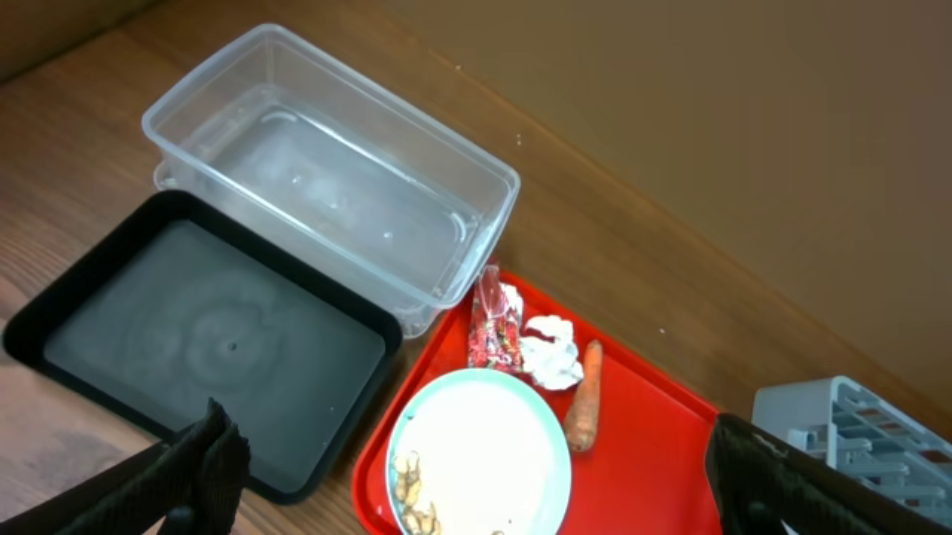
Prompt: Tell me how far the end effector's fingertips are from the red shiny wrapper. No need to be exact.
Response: about 42 cm

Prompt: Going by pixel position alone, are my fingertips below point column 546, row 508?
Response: no

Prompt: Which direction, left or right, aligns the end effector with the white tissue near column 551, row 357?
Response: right

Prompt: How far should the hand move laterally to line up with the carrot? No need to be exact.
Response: right by 10 cm

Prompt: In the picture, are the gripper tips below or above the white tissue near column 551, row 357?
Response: below

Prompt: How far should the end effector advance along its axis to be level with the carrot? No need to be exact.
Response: about 30 cm

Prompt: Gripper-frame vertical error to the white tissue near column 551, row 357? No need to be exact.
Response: down by 24 cm

